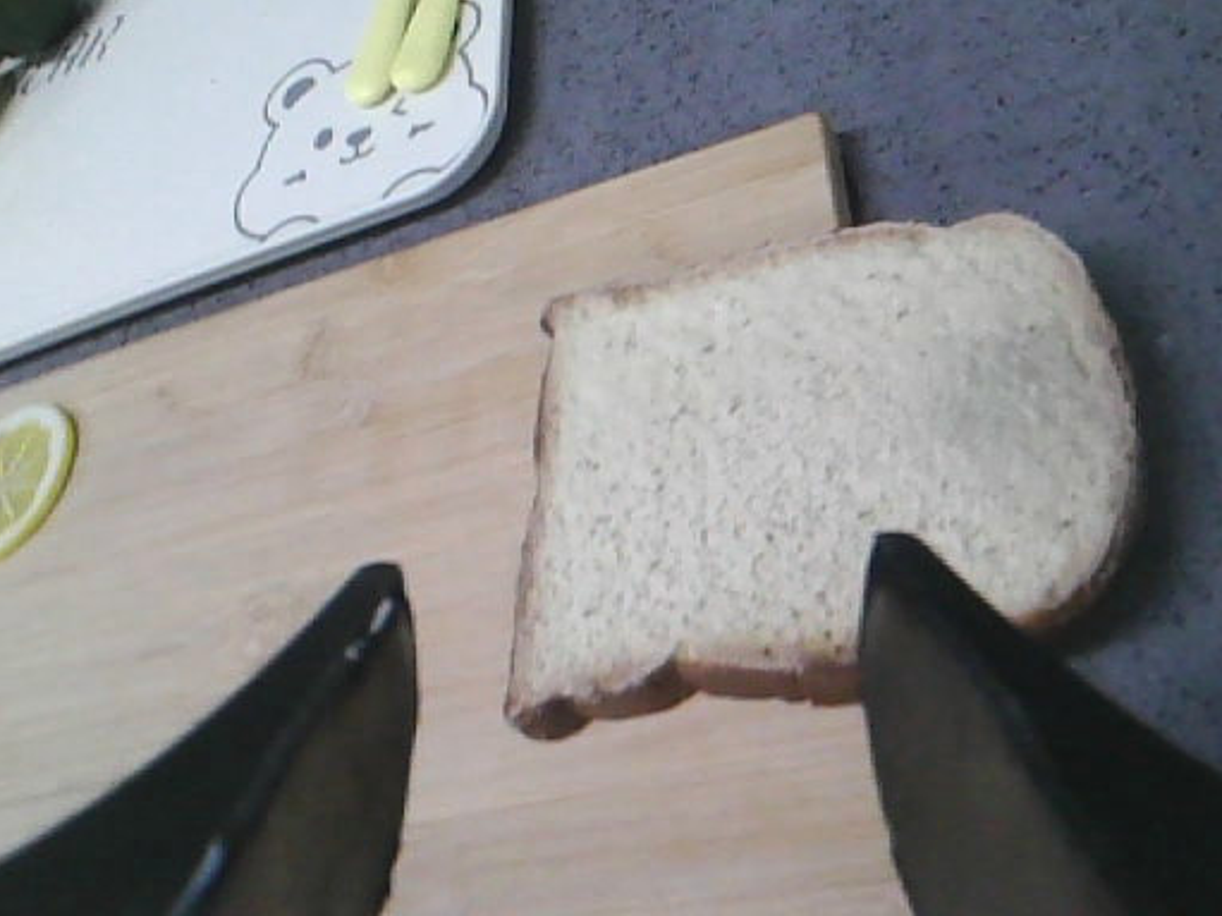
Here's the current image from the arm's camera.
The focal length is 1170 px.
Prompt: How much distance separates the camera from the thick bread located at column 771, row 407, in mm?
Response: 270

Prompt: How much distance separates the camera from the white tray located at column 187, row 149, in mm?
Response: 503

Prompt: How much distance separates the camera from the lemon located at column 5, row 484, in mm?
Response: 402

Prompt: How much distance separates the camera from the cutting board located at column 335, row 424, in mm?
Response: 353

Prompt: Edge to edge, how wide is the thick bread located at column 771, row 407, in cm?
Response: 13.4

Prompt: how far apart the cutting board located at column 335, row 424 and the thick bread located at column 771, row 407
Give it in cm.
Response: 14.6

